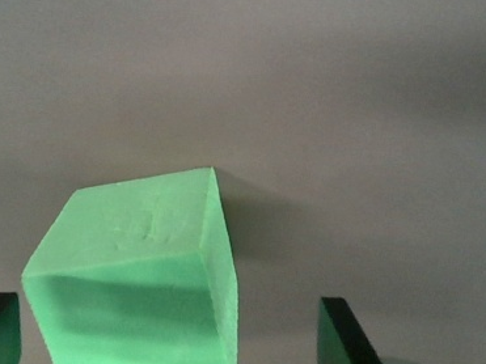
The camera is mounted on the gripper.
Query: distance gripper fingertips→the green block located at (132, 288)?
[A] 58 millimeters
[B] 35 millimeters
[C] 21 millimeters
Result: [C] 21 millimeters
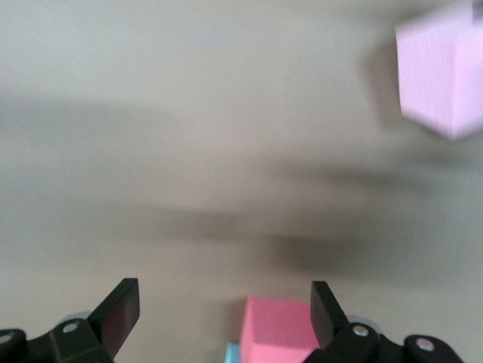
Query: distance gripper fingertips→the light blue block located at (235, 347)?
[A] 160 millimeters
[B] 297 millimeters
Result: [A] 160 millimeters
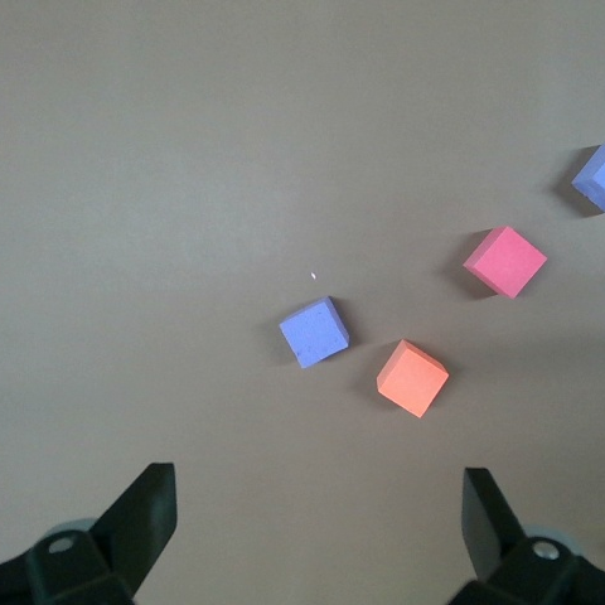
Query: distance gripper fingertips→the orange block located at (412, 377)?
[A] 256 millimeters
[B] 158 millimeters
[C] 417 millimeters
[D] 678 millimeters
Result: [C] 417 millimeters
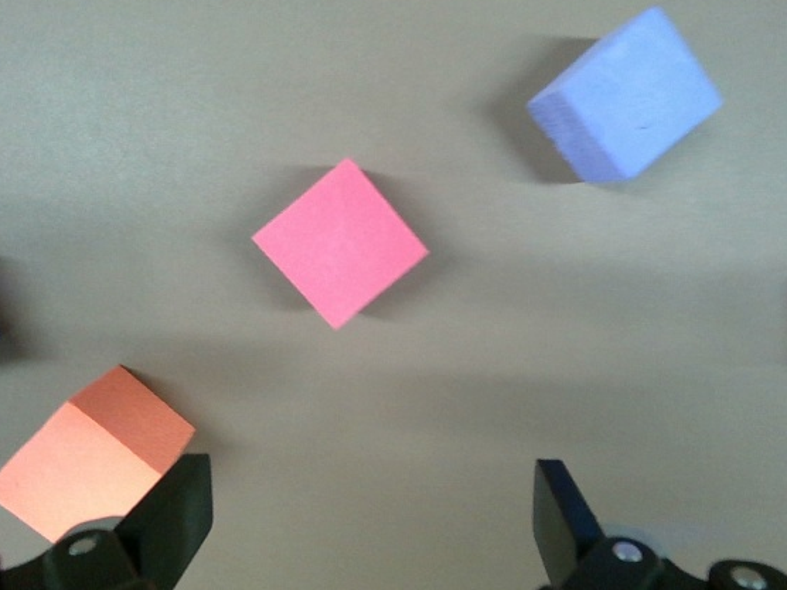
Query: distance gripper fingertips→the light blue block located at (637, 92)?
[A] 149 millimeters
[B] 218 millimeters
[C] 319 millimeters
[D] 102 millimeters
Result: [B] 218 millimeters
